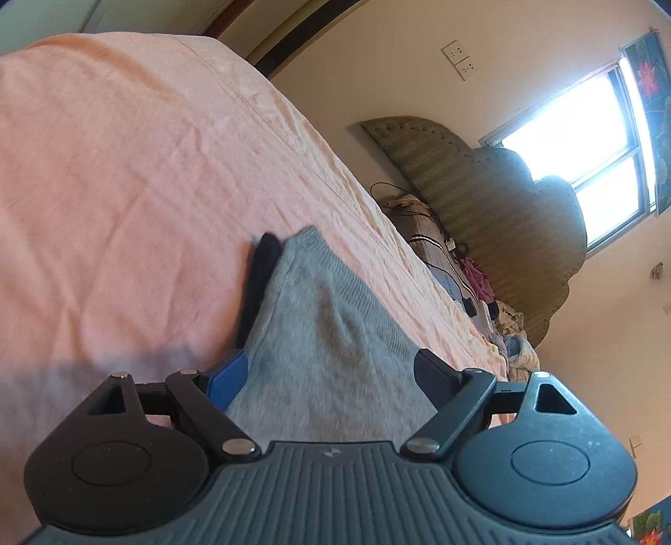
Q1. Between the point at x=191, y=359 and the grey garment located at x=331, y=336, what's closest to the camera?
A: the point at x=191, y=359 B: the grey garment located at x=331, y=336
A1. A

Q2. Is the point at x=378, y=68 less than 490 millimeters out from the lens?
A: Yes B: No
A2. B

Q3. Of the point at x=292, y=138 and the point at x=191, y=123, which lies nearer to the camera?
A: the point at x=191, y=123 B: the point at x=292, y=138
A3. A

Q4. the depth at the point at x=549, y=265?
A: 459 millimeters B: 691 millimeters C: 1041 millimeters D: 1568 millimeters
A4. D

